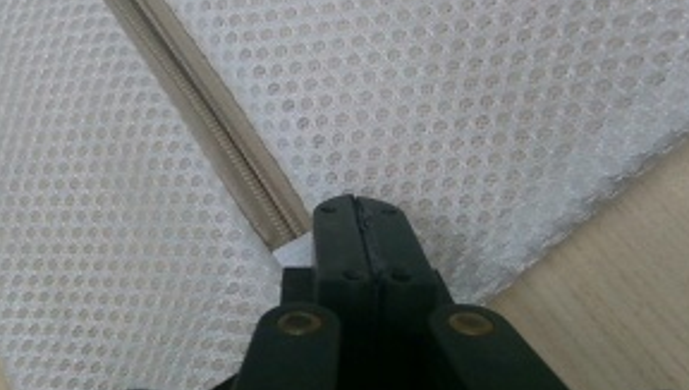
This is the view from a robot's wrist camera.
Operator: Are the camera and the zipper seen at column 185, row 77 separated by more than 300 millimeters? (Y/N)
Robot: N
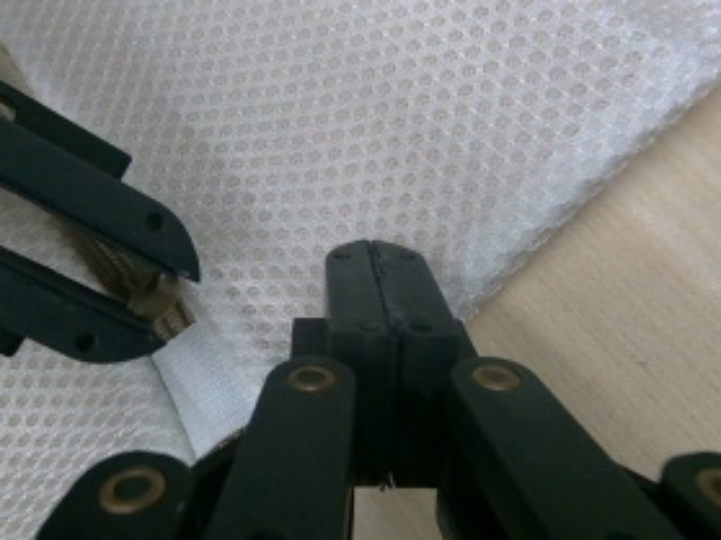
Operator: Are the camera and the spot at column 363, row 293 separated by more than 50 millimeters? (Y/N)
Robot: Y
